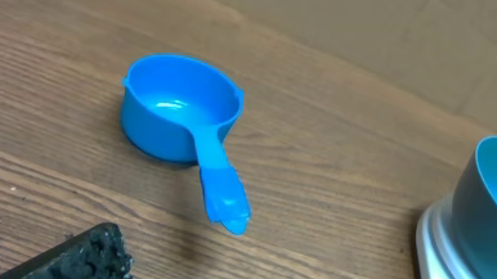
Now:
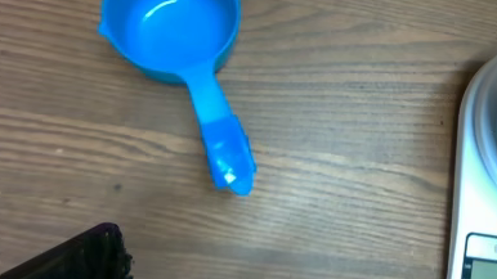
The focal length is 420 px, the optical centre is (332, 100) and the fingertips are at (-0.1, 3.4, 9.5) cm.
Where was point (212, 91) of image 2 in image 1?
[215, 147]
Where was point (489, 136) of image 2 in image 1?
[452, 248]
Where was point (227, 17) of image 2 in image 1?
[231, 105]
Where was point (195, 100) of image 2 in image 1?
[197, 151]
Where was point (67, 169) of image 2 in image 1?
[14, 207]
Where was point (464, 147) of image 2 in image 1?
[428, 266]
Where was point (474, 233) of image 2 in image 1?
out of view
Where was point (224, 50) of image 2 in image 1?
[228, 123]
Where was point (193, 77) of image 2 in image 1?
[199, 132]
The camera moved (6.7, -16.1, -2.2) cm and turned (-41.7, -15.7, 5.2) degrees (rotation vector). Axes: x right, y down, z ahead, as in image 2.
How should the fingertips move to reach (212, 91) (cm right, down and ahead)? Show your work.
Same point in image 1: (215, 147)
Lens distortion: small
Corrected for the turn = (215, 147) rotated by (41.7, 15.7, -5.2) degrees = (316, -186)
Parallax in y = -186 − 91 = -277 px
Pixels from centre = -186 − 100 = -286 px
Depth = (focal length × move down − pixels from centre × move ahead) ÷ parallax = (420 × (-16.1) − (-286) × (-2.2)) ÷ (-277) = (-6762 − 629.2) ÷ (-277) = -7391.2 ÷ (-277) = 26.7 cm
Right of the camera = (x − centre x) × depth ÷ focal length = (212 − 332) × 26.7 ÷ 420 = -7.6 cm
Down from the camera = (y − centre y) × depth ÷ focal length = (91 − 100) × 26.7 ÷ 420 = -0.6 cm
From the fingertips = (right, down, depth) − fingertips = (-7.6, -0.6, 26.7) − (-0.1, 3.4, 9.5) = (-7.5, -4.0, 17.2) cm
Would closing now pinch that exact spot? no
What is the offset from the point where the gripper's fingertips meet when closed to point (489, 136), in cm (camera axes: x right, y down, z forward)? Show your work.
Same point in image 1: (452, 248)
Lens distortion: small
Corrected for the turn = (452, 248) rotated by (41.7, 15.7, -5.2) degrees = (602, -96)
Parallax in y = -96 − 136 = -232 px
Pixels from centre = -96 − 100 = -196 px
Depth = (focal length × move down − pixels from centre × move ahead) ÷ parallax = (420 × (-16.1) − (-196) × (-2.2)) ÷ (-232) = (-6762 − 431.2) ÷ (-232) = -7193.2 ÷ (-232) = 31.0 cm
Right of the camera = (x − centre x) × depth ÷ focal length = (489 − 332) × 31.0 ÷ 420 = 11.6 cm
Down from the camera = (y − centre y) × depth ÷ focal length = (136 − 100) × 31.0 ÷ 420 = 2.7 cm
From the fingertips = (right, down, depth) − fingertips = (11.6, 2.7, 31.0) − (-0.1, 3.4, 9.5) = (11.7, -0.7, 21.5) cm
Would closing now pinch that exact spot? no
